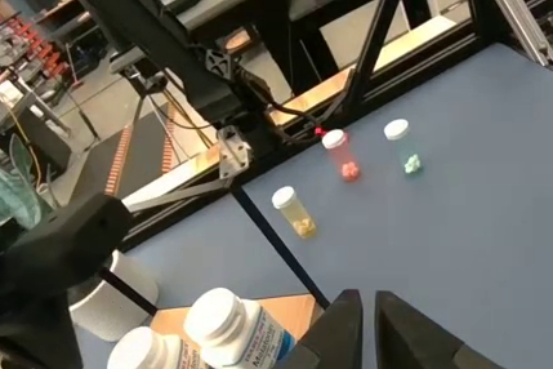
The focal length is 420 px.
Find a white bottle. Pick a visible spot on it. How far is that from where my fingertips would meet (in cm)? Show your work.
Where the fingertips would meet: at (368, 307), depth ≈ 11.0 cm
White bottle: at (244, 341), depth ≈ 28.3 cm
Forward = object depth - fingertip depth = 28.3 - 11.0 = 17.3 cm
Right of the fingertips ≈ -6.8 cm
Down from the fingertips ≈ 5.3 cm
Total distance = √(forward² + right² + down²) = √(17.3² + (-6.8)² + 5.3²) = 19.3 cm
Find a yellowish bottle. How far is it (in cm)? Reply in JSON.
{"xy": [288, 204], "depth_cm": 45.4}
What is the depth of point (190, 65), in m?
0.489
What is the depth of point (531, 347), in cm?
30.6
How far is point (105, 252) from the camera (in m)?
0.223
